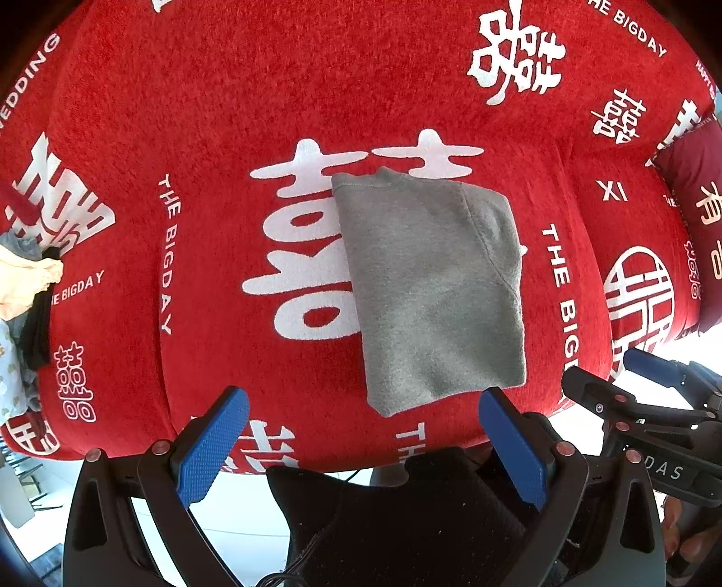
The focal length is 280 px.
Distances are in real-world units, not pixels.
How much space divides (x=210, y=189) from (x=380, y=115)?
321 mm

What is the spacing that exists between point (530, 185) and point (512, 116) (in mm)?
140

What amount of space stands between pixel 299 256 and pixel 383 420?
25.6 centimetres

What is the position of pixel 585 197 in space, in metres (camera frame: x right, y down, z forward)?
(0.502, -0.235, 0.431)

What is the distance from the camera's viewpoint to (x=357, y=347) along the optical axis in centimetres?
35.8

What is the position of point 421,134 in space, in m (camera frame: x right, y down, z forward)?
(0.106, -0.296, 0.412)

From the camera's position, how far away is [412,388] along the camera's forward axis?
0.296 meters

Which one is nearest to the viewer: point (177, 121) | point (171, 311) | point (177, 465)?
point (177, 465)

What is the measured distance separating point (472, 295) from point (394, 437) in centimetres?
22.3

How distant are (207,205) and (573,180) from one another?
2.472 ft

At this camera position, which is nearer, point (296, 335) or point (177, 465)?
point (177, 465)

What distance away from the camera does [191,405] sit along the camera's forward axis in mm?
359

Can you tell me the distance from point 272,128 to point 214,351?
35.6 centimetres

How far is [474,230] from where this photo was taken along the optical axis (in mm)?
317

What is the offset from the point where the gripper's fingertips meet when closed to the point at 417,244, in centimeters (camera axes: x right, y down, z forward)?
(6.6, -10.4, 18.5)

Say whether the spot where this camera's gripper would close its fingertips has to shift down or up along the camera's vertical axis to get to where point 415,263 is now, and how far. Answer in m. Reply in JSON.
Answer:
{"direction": "up", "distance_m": 0.079}

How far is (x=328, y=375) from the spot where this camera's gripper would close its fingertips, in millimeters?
236

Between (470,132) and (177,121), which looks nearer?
(177,121)

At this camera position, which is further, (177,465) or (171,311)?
(171,311)

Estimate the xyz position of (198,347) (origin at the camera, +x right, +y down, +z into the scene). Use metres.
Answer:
(-0.253, 0.068, 0.371)

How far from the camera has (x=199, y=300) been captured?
0.383 metres

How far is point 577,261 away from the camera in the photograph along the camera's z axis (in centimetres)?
37.9

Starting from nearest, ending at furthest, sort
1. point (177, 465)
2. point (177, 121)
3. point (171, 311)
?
point (177, 465)
point (177, 121)
point (171, 311)

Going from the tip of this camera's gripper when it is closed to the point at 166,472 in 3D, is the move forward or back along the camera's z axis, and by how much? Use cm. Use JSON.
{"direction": "back", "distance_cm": 7.1}

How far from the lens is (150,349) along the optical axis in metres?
0.383

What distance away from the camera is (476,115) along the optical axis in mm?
376

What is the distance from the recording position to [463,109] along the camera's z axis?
1.191 feet
